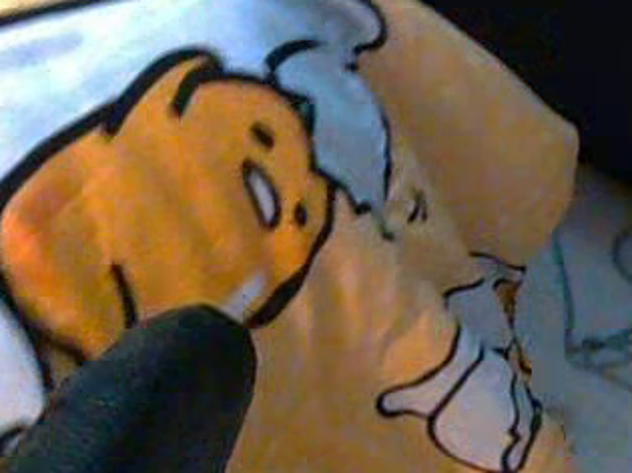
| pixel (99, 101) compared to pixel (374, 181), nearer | pixel (99, 101) |
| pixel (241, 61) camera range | 330 mm |
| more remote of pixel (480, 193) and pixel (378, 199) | pixel (480, 193) |
